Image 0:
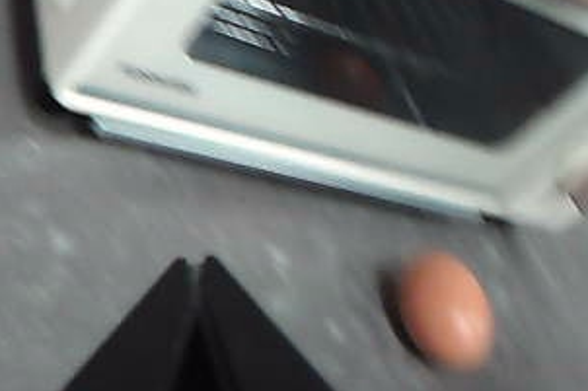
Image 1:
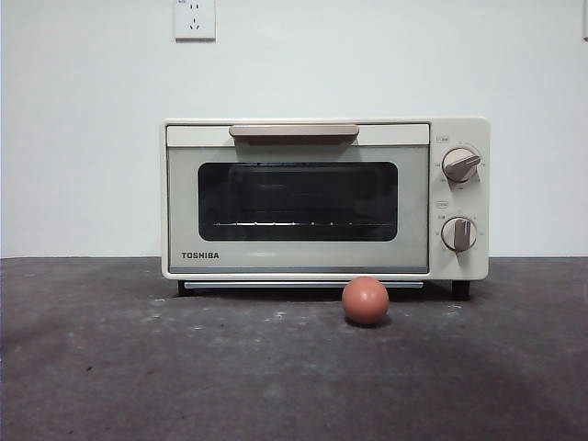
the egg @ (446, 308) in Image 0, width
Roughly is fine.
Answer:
To fit around the egg @ (446, 308) in Image 0, the fingers should spread 0.04 m.
